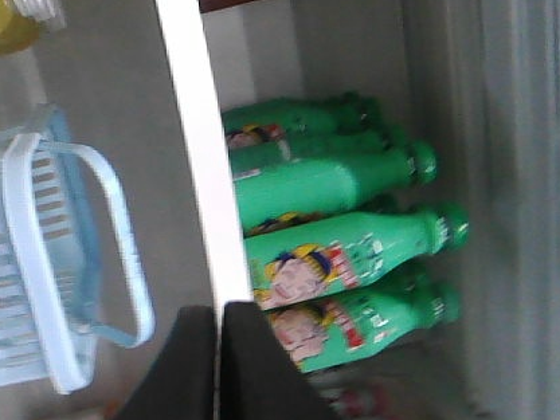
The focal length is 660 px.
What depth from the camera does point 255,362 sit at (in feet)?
0.309

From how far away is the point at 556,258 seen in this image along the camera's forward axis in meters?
0.553

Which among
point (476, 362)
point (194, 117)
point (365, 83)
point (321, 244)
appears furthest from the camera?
point (365, 83)

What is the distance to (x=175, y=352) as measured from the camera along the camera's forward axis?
0.316ft

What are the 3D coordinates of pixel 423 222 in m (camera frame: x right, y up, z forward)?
(0.132, -0.011, 0.635)

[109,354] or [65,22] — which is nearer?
[65,22]

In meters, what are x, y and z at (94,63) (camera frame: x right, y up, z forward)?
(-0.209, 0.165, 0.729)

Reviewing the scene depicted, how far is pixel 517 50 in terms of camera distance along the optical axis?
54.5cm

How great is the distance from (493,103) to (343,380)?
1.781ft

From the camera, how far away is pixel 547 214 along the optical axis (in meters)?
0.537

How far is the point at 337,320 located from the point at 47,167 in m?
0.318

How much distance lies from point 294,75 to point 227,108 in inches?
3.69

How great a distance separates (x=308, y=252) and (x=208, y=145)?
141 mm

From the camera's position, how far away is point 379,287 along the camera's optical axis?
2.158ft

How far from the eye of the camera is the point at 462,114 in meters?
0.633

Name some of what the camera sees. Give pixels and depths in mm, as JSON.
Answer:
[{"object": "green cartoon-printed bottles", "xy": [340, 224], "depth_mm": 589}]

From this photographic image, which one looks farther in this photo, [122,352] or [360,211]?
[122,352]

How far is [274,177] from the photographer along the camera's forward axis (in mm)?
615
